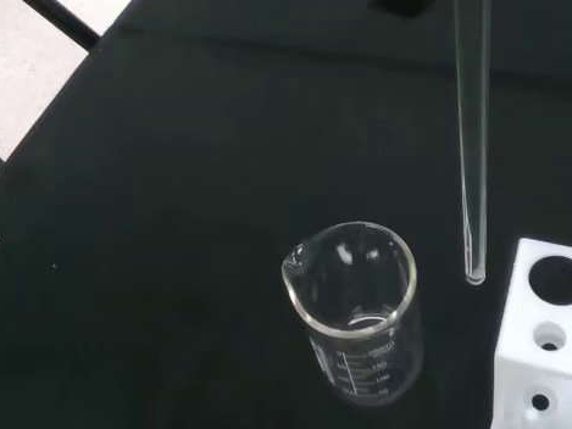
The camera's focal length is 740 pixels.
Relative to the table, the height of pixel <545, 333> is 81 mm.
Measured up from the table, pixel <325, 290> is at 54 mm.
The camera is 437 mm above the table.
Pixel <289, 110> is 0 mm above the table.
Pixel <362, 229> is 94 mm above the table.
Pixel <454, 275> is 0 mm above the table.
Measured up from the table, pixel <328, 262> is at 73 mm.
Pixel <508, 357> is 86 mm above the table.
